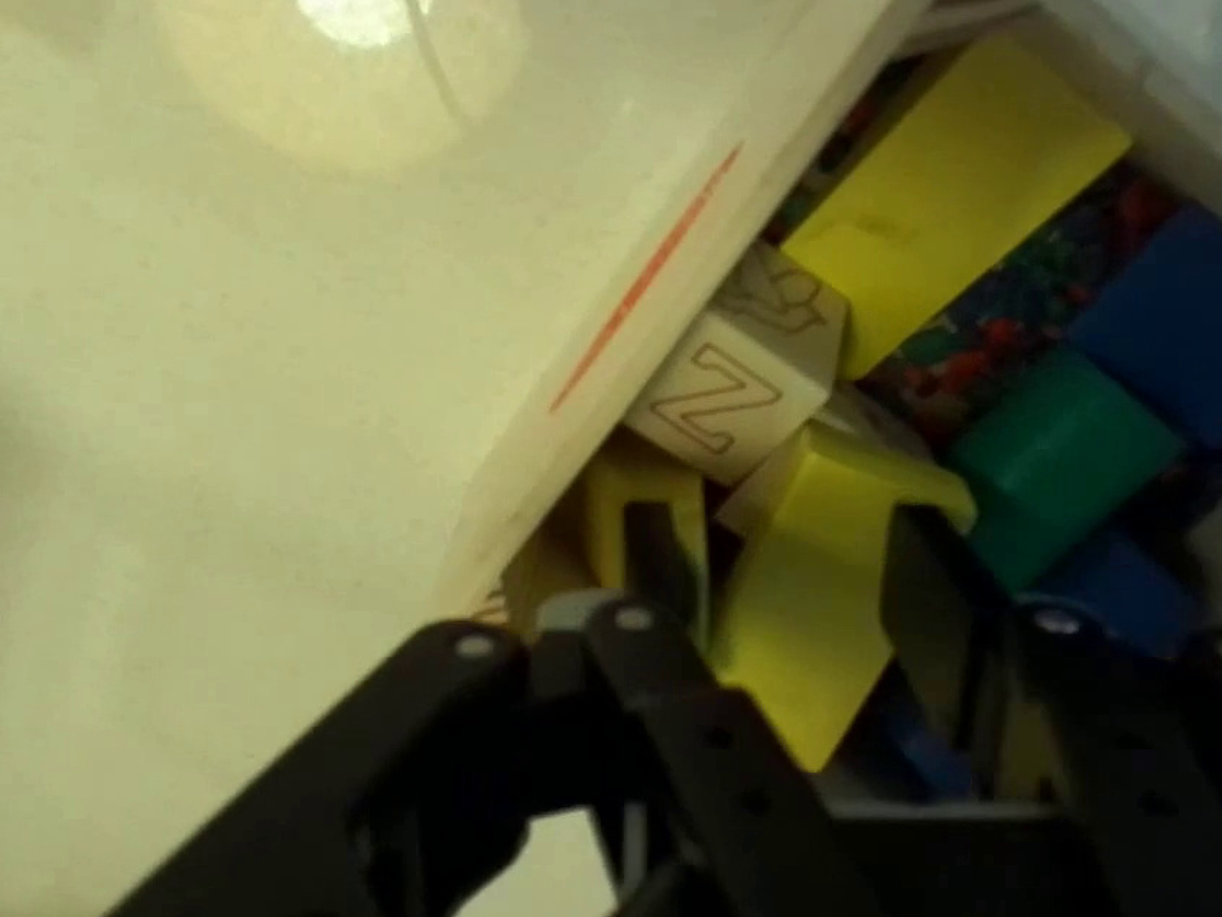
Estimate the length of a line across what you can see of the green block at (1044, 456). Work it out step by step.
Physical span ≈ 2.7 cm
Edge pixels: (1000, 403), (1100, 522)
Span in the image = sqrt((1100 - 1000)^2 + (522 - 403)^2) = 155 px
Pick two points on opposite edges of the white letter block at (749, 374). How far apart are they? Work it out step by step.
Physical span ≈ 3.9 cm
Edge pixels: (684, 463), (819, 280)
Span in the image = sqrt((819 - 684)^2 + (463 - 280)^2) = 227 px
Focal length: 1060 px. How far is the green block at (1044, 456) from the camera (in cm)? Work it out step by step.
Distance = focal length * physical span / span in the image = 1060 * 2.7 / 155 = 18.5 cm
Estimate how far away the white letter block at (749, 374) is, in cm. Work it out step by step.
Distance = focal length * physical span / span in the image = 1060 * 3.9 / 227 = 18.2 cm
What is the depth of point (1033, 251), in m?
0.192
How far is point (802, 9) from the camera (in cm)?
18.4
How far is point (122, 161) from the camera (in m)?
0.202
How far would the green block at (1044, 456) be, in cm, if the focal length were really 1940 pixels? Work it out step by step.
Distance = focal length * physical span / span in the image = 1940 * 2.7 / 155 = 33.8 cm
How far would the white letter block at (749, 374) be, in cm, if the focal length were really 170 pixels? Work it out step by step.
Distance = focal length * physical span / span in the image = 170 * 3.9 / 227 = 2.9 cm
